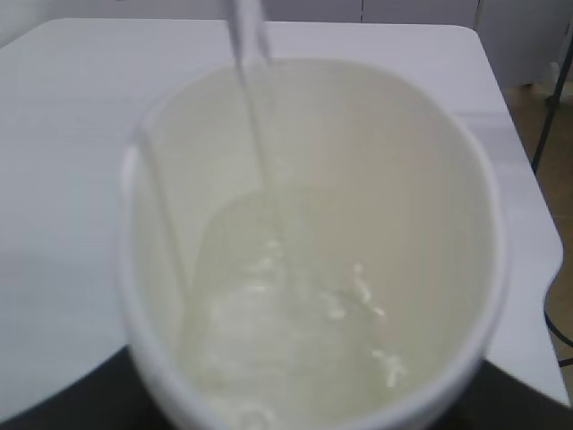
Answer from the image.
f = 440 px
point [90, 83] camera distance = 44.6 cm
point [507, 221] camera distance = 27.3 cm
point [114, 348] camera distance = 22.1 cm
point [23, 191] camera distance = 31.8 cm
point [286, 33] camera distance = 53.2 cm
